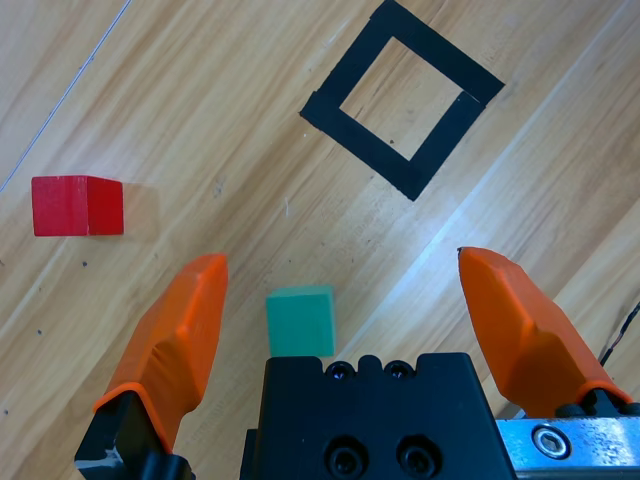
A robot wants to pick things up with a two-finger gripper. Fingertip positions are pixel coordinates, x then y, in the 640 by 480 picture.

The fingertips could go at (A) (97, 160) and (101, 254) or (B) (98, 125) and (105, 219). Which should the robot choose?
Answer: A

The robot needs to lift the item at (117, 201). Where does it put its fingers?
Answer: [[68, 248], [114, 168]]

